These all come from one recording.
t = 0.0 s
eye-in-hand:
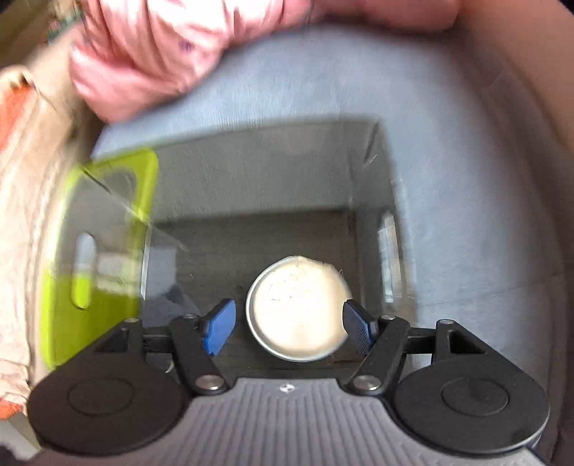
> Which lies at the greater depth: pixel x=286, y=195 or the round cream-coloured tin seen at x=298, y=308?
pixel x=286, y=195
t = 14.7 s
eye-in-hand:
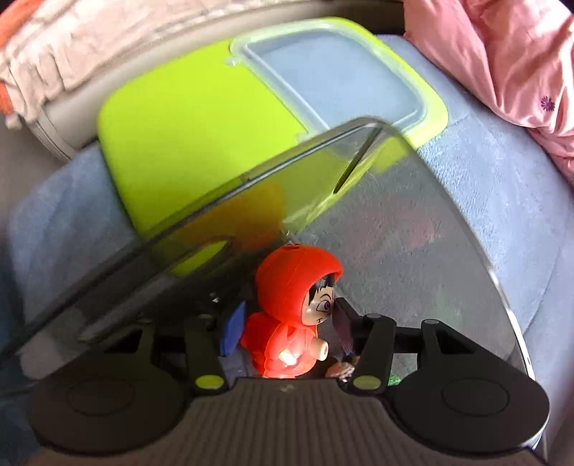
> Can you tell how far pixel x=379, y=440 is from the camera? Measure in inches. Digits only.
1.5
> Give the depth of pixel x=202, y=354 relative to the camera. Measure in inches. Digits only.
2.7
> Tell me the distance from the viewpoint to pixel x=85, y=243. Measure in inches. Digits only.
8.3
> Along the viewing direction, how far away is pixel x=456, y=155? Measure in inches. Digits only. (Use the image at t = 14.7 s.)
12.7
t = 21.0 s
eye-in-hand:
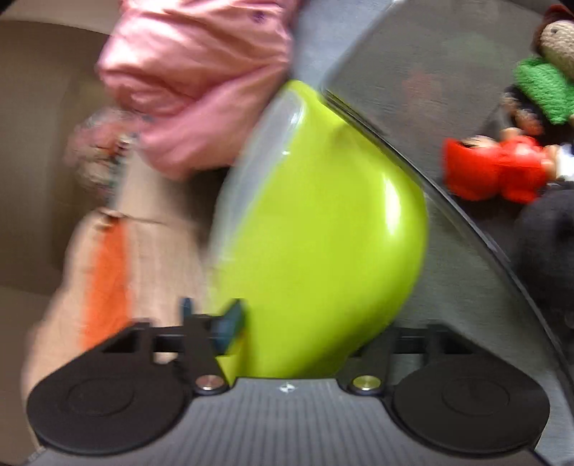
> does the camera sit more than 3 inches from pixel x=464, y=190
yes
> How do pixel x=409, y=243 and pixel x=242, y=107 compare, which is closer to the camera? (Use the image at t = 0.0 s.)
pixel x=409, y=243
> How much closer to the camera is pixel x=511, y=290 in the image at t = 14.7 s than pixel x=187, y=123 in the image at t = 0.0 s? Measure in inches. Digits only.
3.4
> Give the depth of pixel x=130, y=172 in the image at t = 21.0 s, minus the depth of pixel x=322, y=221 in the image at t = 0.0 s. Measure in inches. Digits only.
20.7
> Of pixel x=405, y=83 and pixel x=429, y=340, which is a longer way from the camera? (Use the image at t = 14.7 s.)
pixel x=405, y=83
